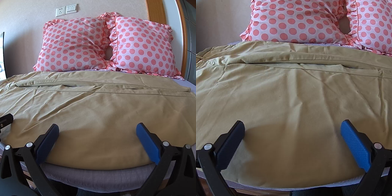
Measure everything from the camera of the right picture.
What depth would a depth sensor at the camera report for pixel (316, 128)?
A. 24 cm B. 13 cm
B. 13 cm
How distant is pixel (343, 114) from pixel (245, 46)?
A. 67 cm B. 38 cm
B. 38 cm
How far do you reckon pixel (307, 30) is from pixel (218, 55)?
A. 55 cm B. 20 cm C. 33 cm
C. 33 cm
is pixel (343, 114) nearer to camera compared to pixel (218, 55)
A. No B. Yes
B. Yes
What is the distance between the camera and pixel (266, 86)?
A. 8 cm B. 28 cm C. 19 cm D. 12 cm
C. 19 cm
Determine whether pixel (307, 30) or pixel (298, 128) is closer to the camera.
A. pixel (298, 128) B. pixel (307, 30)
A. pixel (298, 128)
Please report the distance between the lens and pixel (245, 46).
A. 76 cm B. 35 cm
B. 35 cm
